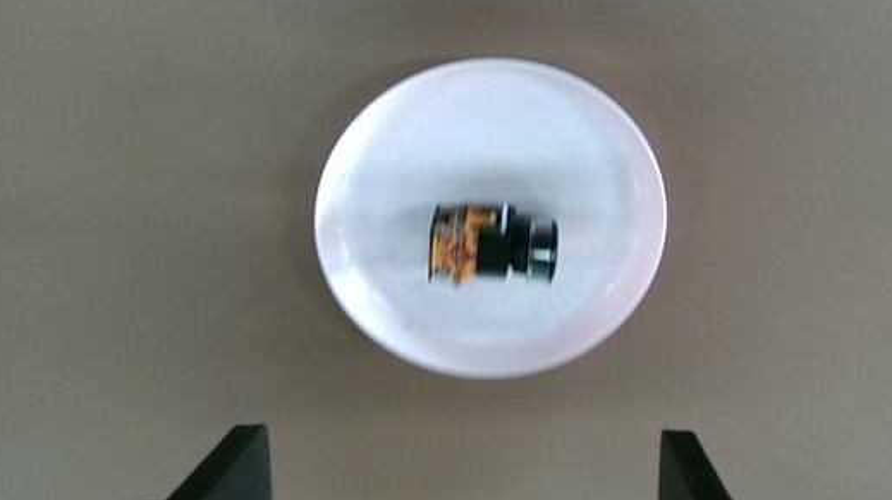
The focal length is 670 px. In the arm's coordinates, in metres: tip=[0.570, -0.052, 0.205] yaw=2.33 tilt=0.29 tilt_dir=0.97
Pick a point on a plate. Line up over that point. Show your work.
Plate: at (485, 131)
Spot straight below the gripper: (465, 167)
Offset right in the image ≈ 0.011 m
Offset up in the image ≈ 0.020 m
Image right, in the arm's axes = (cos(yaw), sin(yaw)) = (cos(2.33), sin(2.33)) = (-0.688, 0.725)
Image up, in the arm's axes = (-sin(yaw), cos(yaw)) = (-0.725, -0.688)
Move = offset right * image right + offset up * image up = 0.011 * (-0.688, 0.725) + 0.020 * (-0.725, -0.688) = (-0.022, -0.006) m
New position = tip + move = (0.570, -0.052) + (-0.022, -0.006) = (0.548, -0.058) m
Distance to move = sqrt((-0.022)^2 + (-0.006)^2) = 0.023 m
Lined up before the move (within 0.02 m)? 0.023 >= 0.02, so no
